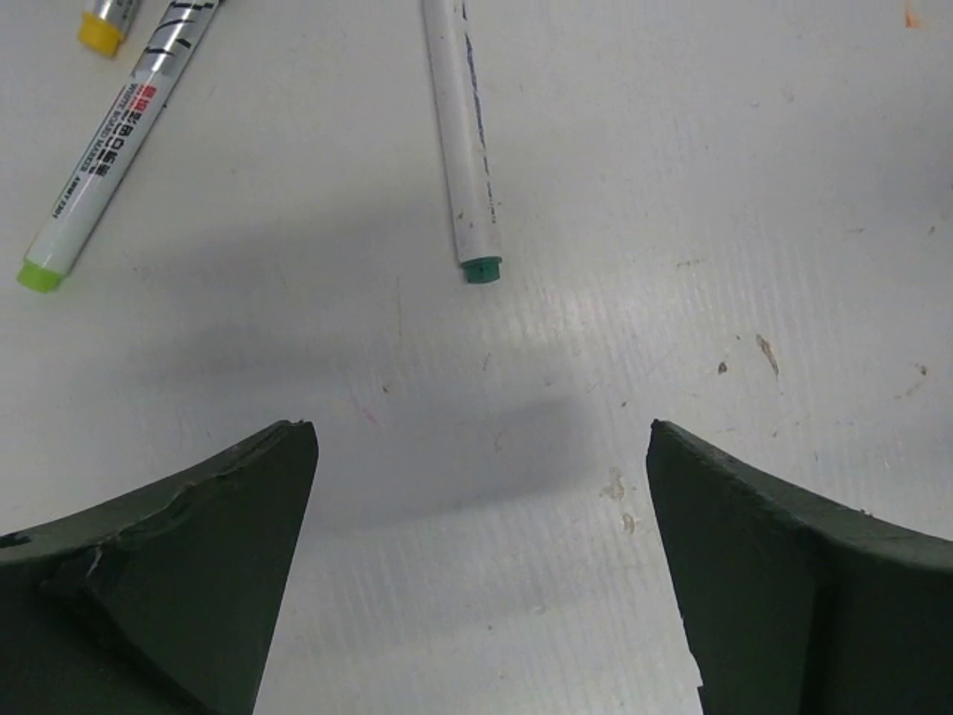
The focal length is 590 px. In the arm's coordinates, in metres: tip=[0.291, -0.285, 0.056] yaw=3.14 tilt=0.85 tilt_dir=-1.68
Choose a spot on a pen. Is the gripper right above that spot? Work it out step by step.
Pen: at (81, 204)
Spot straight below the gripper: (464, 416)
Offset right in the picture ≈ -0.110 m
Offset up in the picture ≈ 0.063 m
Picture right, in the arm's axes = (cos(yaw), sin(yaw)) = (cos(3.14), sin(3.14)) = (-1.000, 0.002)
Picture up, in the arm's axes = (-sin(yaw), cos(yaw)) = (-0.002, -1.000)
Move = offset right × picture right + offset up × picture up = -0.110 × (-1.000, 0.002) + 0.063 × (-0.002, -1.000) = (0.110, -0.063) m
Goal = tip + move = (0.291, -0.285) + (0.110, -0.063) = (0.401, -0.348) m
Length of the move = √(0.110² + (-0.063)²) = 0.127 m
Lined up (within 0.02 m)? 0.127 ≥ 0.02, so no
